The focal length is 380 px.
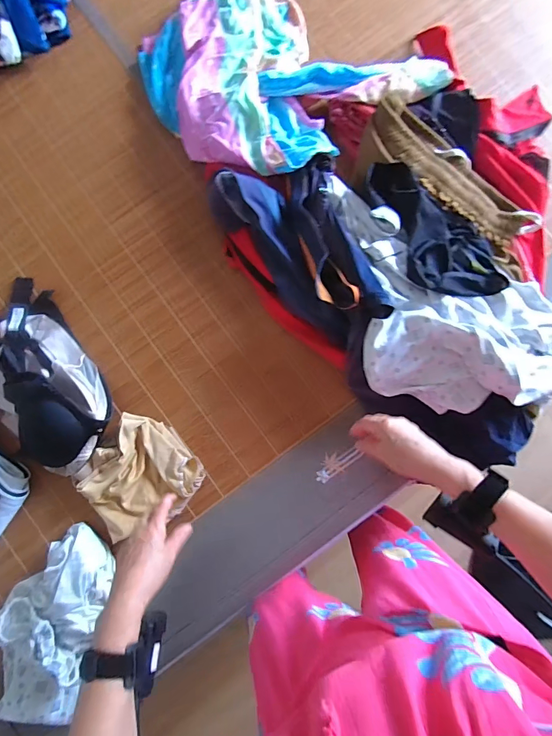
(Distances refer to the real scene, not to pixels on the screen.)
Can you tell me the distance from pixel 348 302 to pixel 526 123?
0.526 meters

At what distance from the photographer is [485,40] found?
0.779m

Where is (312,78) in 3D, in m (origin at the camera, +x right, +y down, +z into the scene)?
(0.063, -0.514, 0.682)

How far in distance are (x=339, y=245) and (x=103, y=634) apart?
595mm

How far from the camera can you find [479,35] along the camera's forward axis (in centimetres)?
77.4

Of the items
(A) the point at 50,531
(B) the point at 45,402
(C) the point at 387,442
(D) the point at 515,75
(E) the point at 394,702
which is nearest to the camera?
(E) the point at 394,702

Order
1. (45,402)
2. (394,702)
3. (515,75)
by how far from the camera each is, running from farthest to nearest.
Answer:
(515,75) → (45,402) → (394,702)

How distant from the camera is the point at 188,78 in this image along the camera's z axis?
26.59 inches

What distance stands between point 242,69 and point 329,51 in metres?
0.206

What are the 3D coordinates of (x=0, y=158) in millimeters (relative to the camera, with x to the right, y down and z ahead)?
(-537, -407, 717)

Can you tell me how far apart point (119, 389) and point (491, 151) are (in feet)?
2.593

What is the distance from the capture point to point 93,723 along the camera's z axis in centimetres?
33.9

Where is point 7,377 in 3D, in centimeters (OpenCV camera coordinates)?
(-48.3, 1.8, 66.0)

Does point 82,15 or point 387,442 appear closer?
point 387,442

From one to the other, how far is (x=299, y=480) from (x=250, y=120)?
65.7 centimetres

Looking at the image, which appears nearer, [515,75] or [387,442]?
[387,442]

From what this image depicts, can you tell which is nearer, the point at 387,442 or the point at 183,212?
the point at 387,442

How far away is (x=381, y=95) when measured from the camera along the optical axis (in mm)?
695

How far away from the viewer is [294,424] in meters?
0.707

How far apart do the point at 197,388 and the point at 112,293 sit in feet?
0.795

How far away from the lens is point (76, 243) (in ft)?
2.298

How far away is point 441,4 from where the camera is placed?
2.519ft

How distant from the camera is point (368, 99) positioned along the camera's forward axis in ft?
2.280
